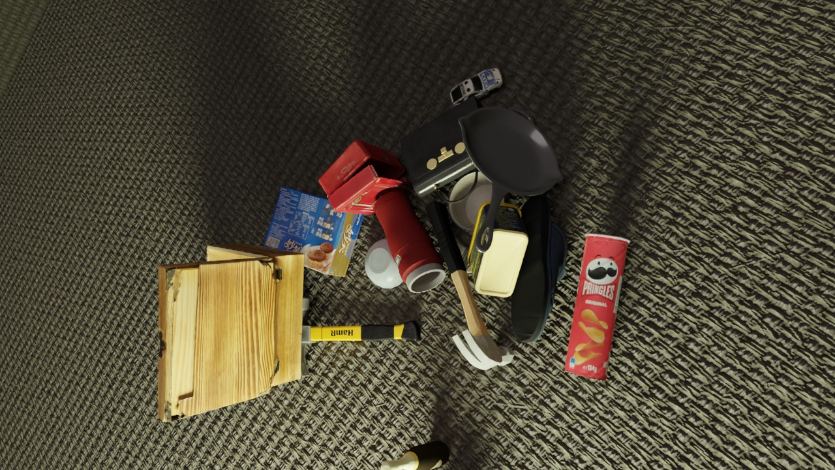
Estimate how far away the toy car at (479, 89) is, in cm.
119.1
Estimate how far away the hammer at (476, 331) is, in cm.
109.4
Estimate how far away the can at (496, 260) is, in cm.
104.2
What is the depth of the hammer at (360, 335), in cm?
125.2
